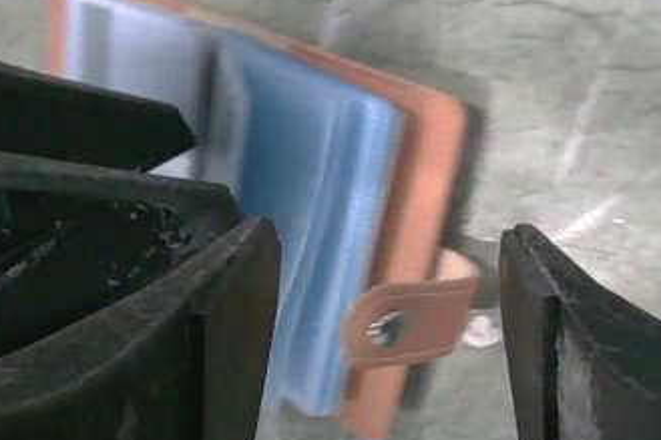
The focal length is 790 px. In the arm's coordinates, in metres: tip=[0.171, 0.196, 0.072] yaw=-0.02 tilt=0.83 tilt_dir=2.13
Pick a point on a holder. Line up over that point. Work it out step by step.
Holder: pixel (424, 149)
Spot straight below the gripper: (530, 165)
Gap right in the picture ~ -0.027 m
Gap up in the picture ~ 0.003 m
Picture right, in the arm's axes = (cos(yaw), sin(yaw)) = (cos(-0.02), sin(-0.02)) = (1.000, -0.020)
Picture up, in the arm's axes = (-sin(yaw), cos(yaw)) = (0.020, 1.000)
Move = gap right * picture right + gap up * picture up = -0.027 * (1.000, -0.020) + 0.003 * (0.020, 1.000) = (-0.027, 0.004) m
New position = tip + move = (0.171, 0.196) + (-0.027, 0.004) = (0.144, 0.200) m
Distance to move = sqrt((-0.027)**2 + 0.004**2) = 0.027 m
Already lined up (within 0.02 m)? 0.027 >= 0.02, so no
